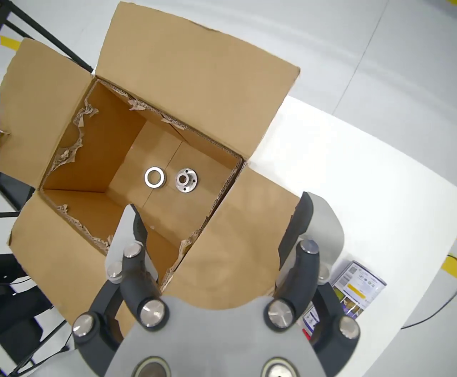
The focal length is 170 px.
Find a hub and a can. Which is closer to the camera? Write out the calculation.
Hub: pixel (186, 181), depth: about 40.3 cm
Can: pixel (351, 289), depth: about 29.4 cm
Compare the depths: 29.4 < 40.3
Answer: can
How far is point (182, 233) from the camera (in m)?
0.400
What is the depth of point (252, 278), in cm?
21.0
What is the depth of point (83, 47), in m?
1.208
